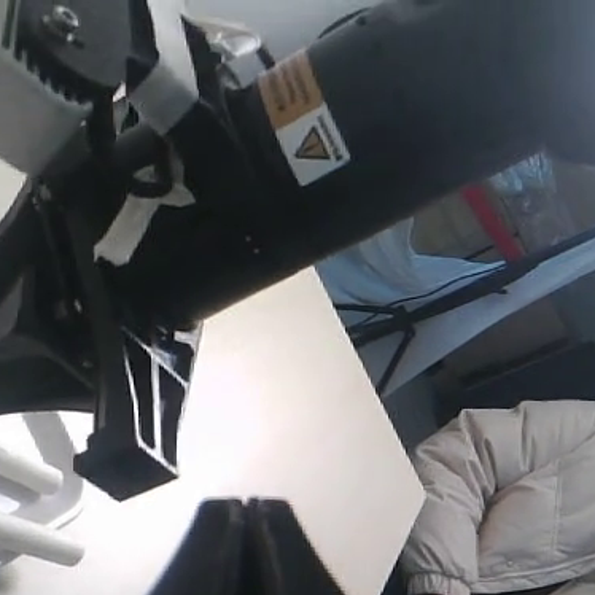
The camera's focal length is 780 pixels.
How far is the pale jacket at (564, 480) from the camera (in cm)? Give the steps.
Actual span ≈ 28.8 cm
Edge pixels: (563, 401), (567, 581)
Apparent span = √((567 - 563)² + (581 - 401)²) = 180 px
Depth = focal length · actual span / apparent span = 780 · 28.8 / 180 = 124.8 cm
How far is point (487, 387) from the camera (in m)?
3.29
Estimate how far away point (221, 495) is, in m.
0.56
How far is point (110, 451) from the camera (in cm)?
20.6
